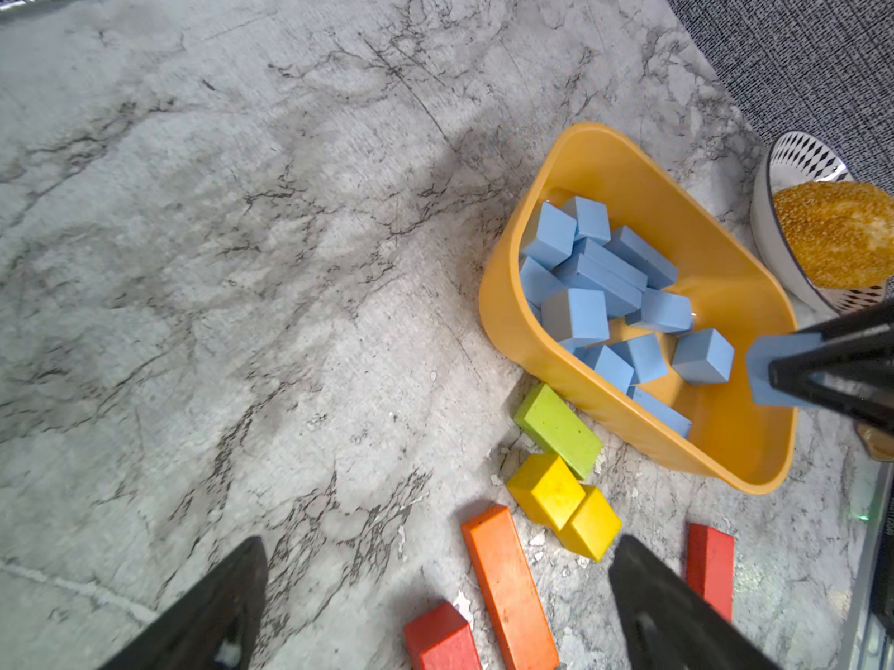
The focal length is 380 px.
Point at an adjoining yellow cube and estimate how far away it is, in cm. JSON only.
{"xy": [546, 489], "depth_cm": 21.6}
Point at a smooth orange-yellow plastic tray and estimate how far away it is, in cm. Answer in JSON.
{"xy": [740, 445], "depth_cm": 26.7}
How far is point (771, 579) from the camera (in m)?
0.308
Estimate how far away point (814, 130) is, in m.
0.473
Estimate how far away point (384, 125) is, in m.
0.256
